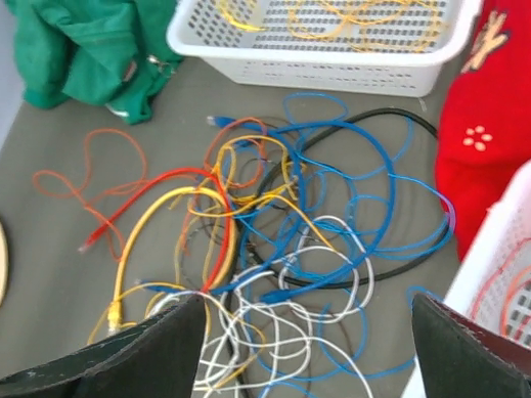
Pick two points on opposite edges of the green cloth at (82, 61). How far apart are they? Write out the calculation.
True size ≈ 24.2 cm
Endpoints: (16, 61), (179, 61)
Apparent size = 179 − 16 = 163 px
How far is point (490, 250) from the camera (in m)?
0.307
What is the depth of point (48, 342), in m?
0.514
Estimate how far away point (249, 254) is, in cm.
47.3
